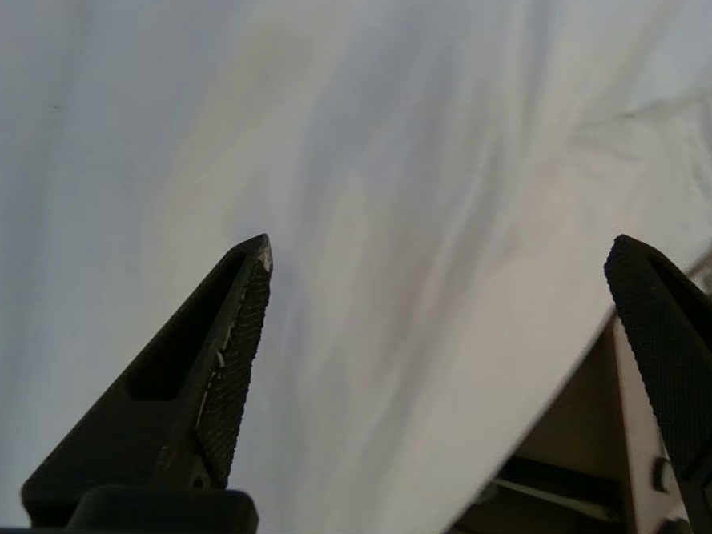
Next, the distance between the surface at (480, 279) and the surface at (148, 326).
My estimate is 15.4cm.
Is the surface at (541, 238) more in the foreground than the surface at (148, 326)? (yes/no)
No
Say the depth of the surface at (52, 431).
Roughly 16.7cm from the viewpoint.
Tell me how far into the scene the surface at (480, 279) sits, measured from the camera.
I'd estimate 25.7cm.
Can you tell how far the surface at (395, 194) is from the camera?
The surface at (395, 194) sits about 19.4cm away.
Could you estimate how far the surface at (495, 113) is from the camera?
That's 20.8cm.
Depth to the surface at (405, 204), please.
Close to 19.7cm.
